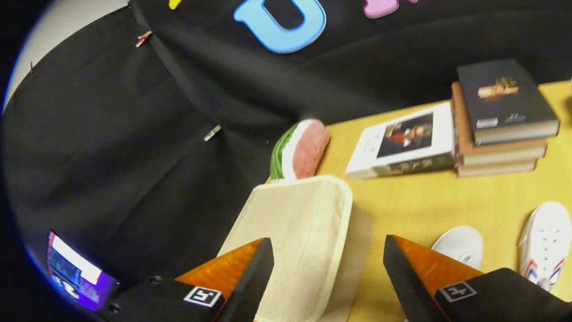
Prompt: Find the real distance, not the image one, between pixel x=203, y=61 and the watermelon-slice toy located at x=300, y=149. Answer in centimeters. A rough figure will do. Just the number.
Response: 75

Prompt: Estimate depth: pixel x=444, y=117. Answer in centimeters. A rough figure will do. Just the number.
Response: 42

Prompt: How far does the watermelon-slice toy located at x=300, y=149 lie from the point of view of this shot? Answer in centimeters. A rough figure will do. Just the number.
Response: 67

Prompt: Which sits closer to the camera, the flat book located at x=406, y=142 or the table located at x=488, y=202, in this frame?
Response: table

